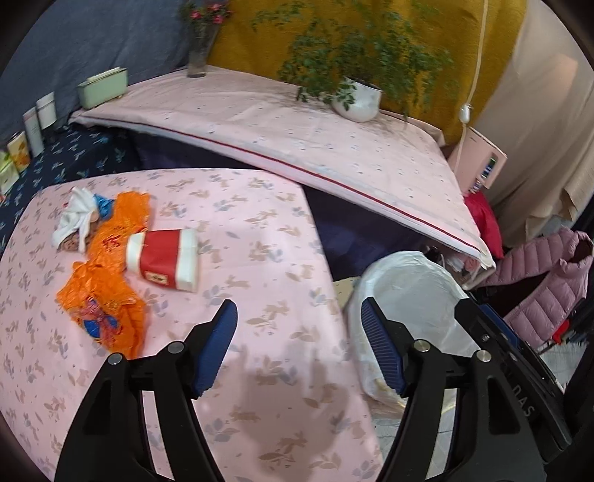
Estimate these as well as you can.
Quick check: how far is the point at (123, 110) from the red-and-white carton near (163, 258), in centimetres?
57.7 centimetres
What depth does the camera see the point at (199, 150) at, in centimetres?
43.5 centimetres
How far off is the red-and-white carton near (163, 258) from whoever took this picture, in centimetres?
22.6 centimetres
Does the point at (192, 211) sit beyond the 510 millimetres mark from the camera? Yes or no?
no
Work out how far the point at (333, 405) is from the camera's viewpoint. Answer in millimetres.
194 millimetres
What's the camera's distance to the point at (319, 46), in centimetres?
45.2 centimetres
